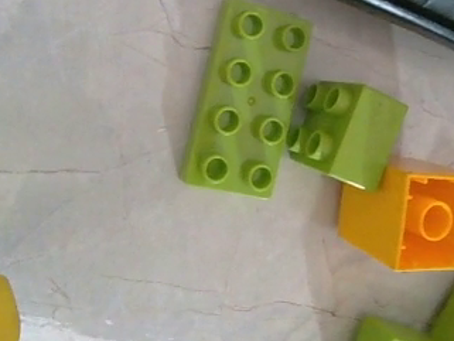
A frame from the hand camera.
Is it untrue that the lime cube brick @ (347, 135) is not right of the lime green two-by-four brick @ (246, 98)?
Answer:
yes
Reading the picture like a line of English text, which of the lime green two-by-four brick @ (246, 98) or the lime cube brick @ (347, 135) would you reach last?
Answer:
the lime cube brick
